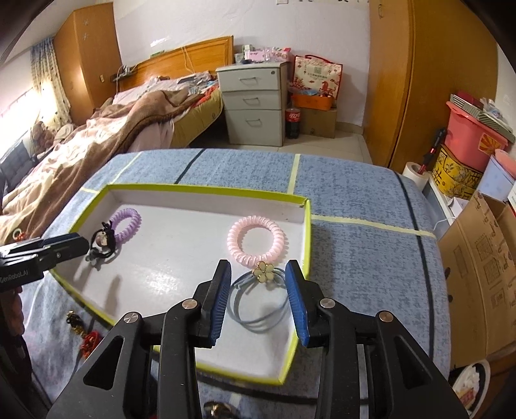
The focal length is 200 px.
Input: If each half of the frame held a separate inventory, which half's inventory, left or right, would contain the blue cloth seen at (370, 268)?
Output: right
Input: Which side of the image is free of the blue cloth seen at (370, 268), right or left?
Output: left
